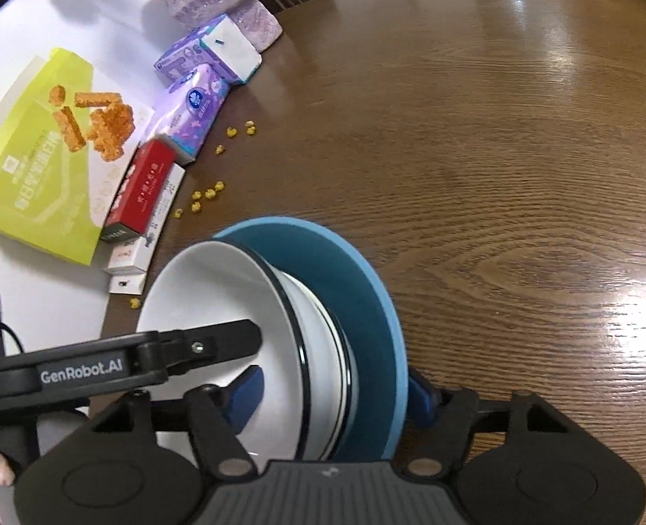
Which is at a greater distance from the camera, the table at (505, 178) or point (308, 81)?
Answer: Point (308, 81)
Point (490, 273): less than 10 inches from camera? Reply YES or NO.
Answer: YES
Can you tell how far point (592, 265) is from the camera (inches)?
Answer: 5.4 inches
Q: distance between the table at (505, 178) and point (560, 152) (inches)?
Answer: 2.0 inches
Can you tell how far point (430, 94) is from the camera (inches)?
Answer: 9.5 inches
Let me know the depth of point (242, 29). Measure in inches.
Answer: 15.1 inches
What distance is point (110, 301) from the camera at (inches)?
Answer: 13.8 inches
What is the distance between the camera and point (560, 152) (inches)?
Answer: 6.7 inches
